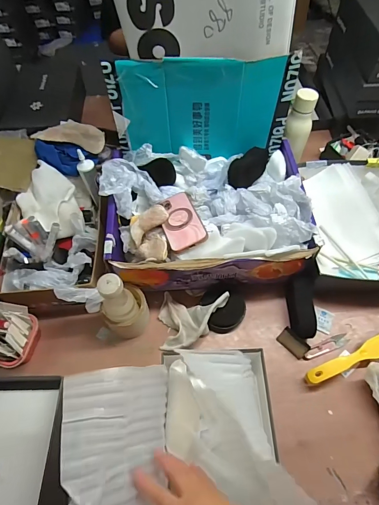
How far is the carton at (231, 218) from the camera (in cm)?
69.4
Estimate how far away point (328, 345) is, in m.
0.640
